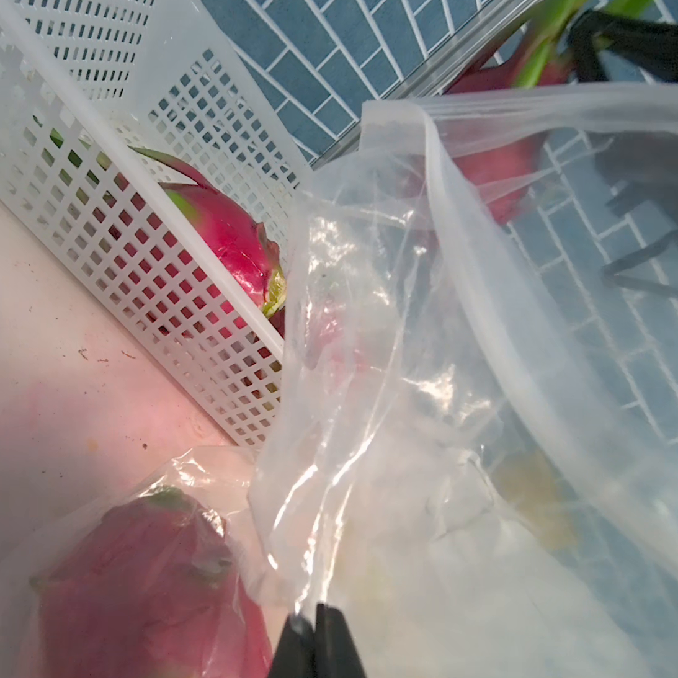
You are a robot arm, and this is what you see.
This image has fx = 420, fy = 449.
Prompt: If we only count the gripper's forward direction, how far is the white basket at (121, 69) from the fingertips? Measure in millimeters. Leave out the unit.
Response: 346

Prompt: how far left right up down to get on the white basket
Measure in millimeters. Leave out the unit. Count left and up as positive.
Response: [155, 146]

